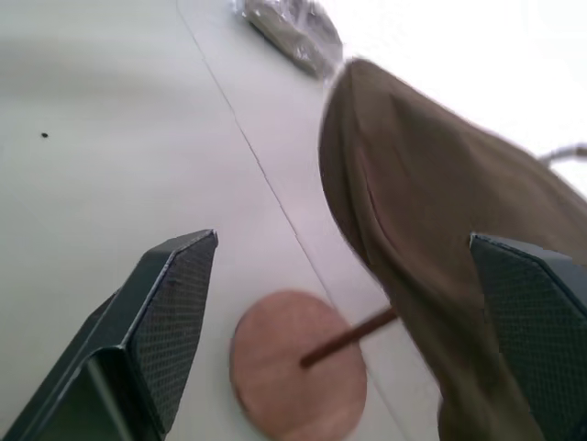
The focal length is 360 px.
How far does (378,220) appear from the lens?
0.134m

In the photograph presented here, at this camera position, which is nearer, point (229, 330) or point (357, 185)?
point (357, 185)

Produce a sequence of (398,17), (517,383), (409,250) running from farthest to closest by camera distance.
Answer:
(398,17) > (409,250) > (517,383)

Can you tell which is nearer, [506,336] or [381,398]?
[506,336]

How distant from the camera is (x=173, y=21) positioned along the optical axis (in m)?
0.534

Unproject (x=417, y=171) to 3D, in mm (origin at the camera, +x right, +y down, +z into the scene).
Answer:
(54, -20, 151)

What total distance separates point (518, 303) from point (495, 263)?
0.042 ft

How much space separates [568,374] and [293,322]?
0.968ft

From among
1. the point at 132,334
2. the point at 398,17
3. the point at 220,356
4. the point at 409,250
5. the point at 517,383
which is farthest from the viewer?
the point at 398,17

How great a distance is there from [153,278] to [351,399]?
12.72 inches

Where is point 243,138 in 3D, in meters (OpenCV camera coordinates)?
(-0.059, -0.106, 0.471)

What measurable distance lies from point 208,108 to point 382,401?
1.303 feet

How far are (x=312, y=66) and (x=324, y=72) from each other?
1.24 inches

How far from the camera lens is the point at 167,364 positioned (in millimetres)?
71

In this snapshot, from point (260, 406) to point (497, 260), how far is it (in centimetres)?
25.1

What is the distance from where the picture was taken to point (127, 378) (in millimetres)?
60

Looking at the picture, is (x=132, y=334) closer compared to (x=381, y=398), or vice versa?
(x=132, y=334)

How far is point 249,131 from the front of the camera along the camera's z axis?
485mm

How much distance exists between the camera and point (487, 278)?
0.097 meters

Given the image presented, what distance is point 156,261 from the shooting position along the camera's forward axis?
74 mm

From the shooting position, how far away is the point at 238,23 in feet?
2.079

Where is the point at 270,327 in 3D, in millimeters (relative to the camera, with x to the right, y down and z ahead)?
(-17, 99, 332)

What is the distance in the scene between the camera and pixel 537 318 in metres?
0.074
